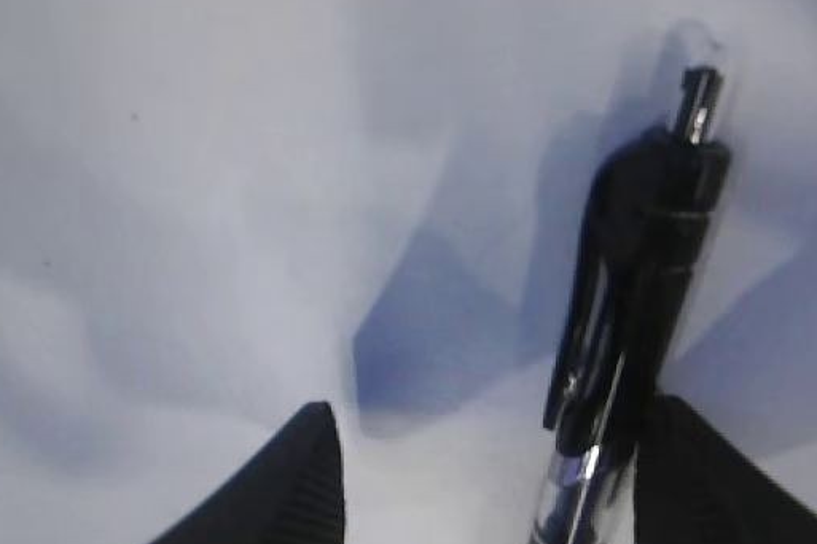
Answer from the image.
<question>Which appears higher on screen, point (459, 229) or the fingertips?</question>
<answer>point (459, 229)</answer>
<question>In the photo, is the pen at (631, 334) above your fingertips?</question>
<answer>yes</answer>
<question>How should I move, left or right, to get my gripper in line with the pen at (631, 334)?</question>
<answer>right</answer>
